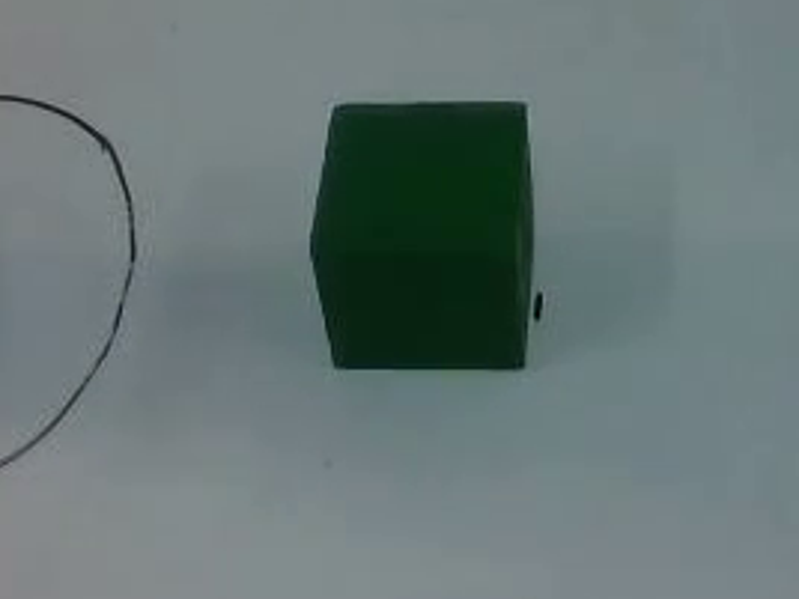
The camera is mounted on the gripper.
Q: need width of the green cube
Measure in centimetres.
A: about 5.2 centimeters
